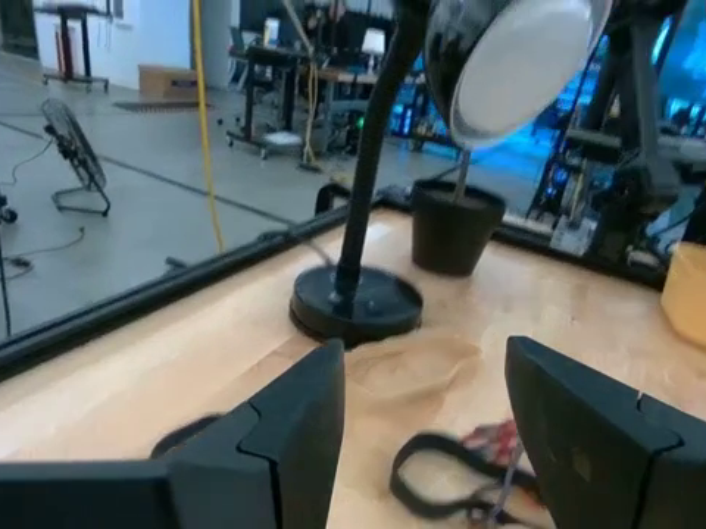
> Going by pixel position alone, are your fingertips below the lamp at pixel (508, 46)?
yes
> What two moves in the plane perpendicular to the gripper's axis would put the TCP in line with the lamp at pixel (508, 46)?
right by 63 millimetres; up by 83 millimetres
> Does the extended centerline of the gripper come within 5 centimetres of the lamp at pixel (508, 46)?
no
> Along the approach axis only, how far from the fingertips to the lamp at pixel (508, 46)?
202 millimetres
